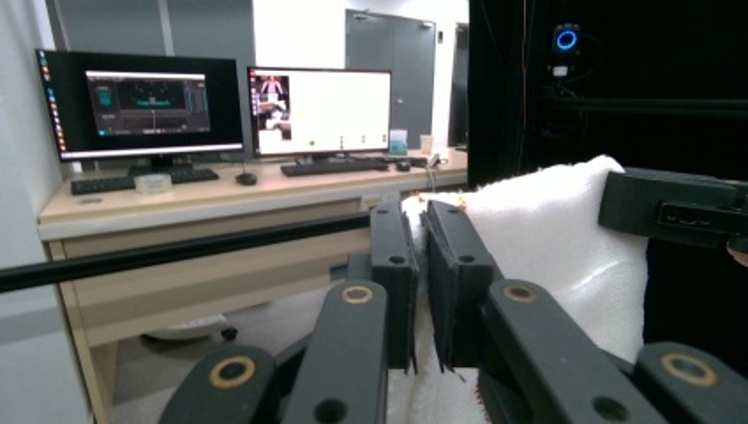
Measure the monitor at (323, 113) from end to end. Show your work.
Real size ≈ 59.2 cm
Edges: (251, 113), (388, 113)
Apparent size = 388 - 251 = 137 px
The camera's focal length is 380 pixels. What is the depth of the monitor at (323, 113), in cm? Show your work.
Depth = focal length * real size / apparent size = 380 * 59.2 / 137 = 164.2 cm
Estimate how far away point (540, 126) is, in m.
1.319
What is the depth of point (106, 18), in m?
1.419
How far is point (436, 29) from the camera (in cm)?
482.4
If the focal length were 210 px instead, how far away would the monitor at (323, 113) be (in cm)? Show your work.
Depth = focal length * real size / apparent size = 210 * 59.2 / 137 = 90.7 cm
